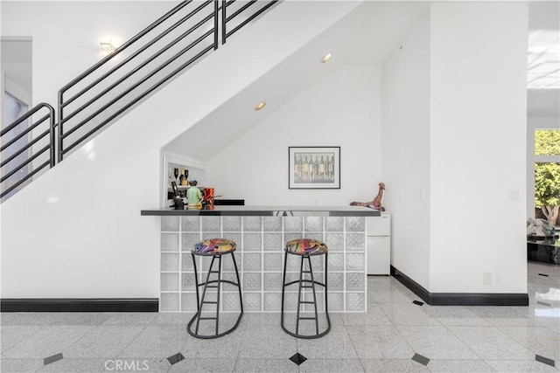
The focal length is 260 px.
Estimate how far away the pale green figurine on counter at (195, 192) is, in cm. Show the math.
Edges: (194, 180), (194, 207)
Actual size ≈ 27.8 cm
Apparent size = 207 - 180 = 27 px
Distance from the camera = focal length × actual size / apparent size = 260 × 27.8 / 27 = 267.7 cm
